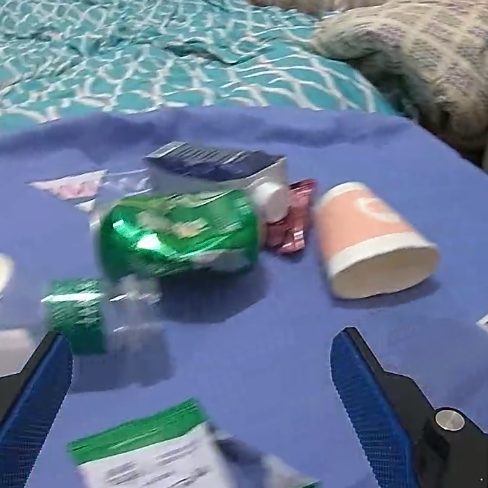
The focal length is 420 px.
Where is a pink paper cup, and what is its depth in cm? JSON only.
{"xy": [372, 239], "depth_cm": 26.5}
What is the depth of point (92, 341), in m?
0.20
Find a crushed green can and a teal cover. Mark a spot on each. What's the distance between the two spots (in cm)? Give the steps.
Crushed green can: pixel (178, 232), depth ≈ 25.9 cm
Teal cover: pixel (134, 56), depth ≈ 103.7 cm
Offset in the image plane ≈ 50.2 cm
Depth offset = 103.7 − 25.9 = 77.8 cm
Total distance = √(offset in the image plane² + depth offset²) = √(50.2² + 77.8²) = 92.6 cm
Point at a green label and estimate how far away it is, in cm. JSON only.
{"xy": [94, 317], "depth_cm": 19.5}
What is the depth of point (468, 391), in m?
0.20
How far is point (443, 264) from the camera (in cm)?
31.1
